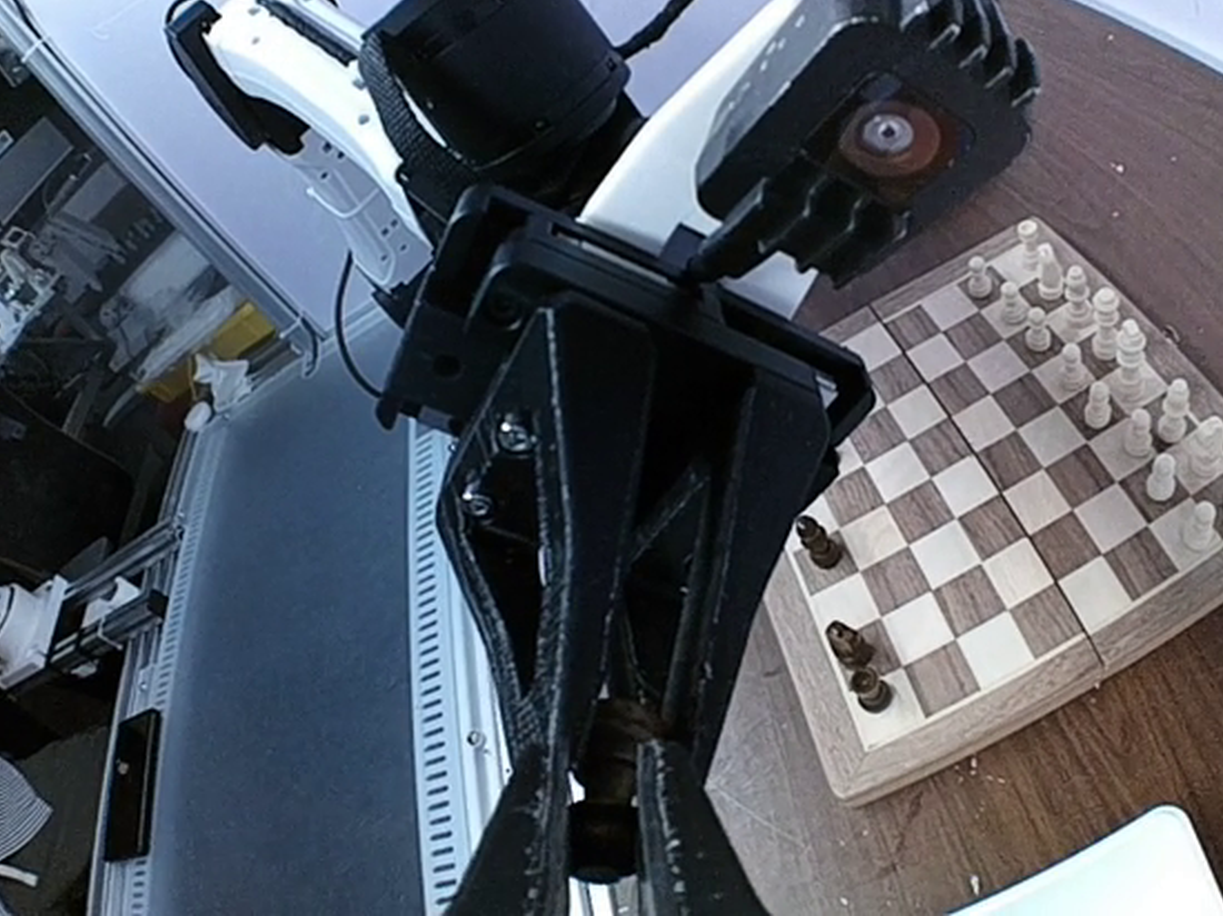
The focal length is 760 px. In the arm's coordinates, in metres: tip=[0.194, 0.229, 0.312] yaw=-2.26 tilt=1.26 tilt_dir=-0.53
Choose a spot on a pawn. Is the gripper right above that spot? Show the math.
Pawn: pixel (1164, 470)
Where the gripper would land: (895, 902)
Gap right in the image ≈ 0.185 m
Gap up in the image ≈ 0.150 m
Image right, in the arm's axes = (cos(yaw), sin(yaw)) = (cos(-2.26), sin(-2.26)) = (-0.636, -0.772)
Image up, in the arm's axes = (-sin(yaw), cos(yaw)) = (0.772, -0.636)
Move = gap right × image right + gap up × image up = 0.185 × (-0.636, -0.772) + 0.150 × (0.772, -0.636) = (-0.002, -0.238) m
Target = tip + move = (0.194, 0.229) + (-0.002, -0.238) = (0.192, -0.009) m
Distance to move = √((-0.002)² + (-0.238)²) = 0.238 m
Lined up (within 0.02 m)? 0.238 ≥ 0.02, so no
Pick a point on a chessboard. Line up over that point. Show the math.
Chessboard: pixel (1015, 570)
Where the gripper would land: (895, 902)
Gap right in the image ≈ 0.096 m
Gap up in the image ≈ 0.141 m
Image right, in the arm's axes = (cos(yaw), sin(yaw)) = (cos(-2.26), sin(-2.26)) = (-0.636, -0.772)
Image up, in the arm's axes = (-sin(yaw), cos(yaw)) = (0.772, -0.636)
Move = gap right × image right + gap up × image up = 0.096 × (-0.636, -0.772) + 0.141 × (0.772, -0.636) = (0.048, -0.164) m
Target = tip + move = (0.194, 0.229) + (0.048, -0.164) = (0.242, 0.065) m
Distance to move = √(0.048² + (-0.164)²) = 0.171 m
Already lined up (within 0.02 m)? 0.171 ≥ 0.02, so no
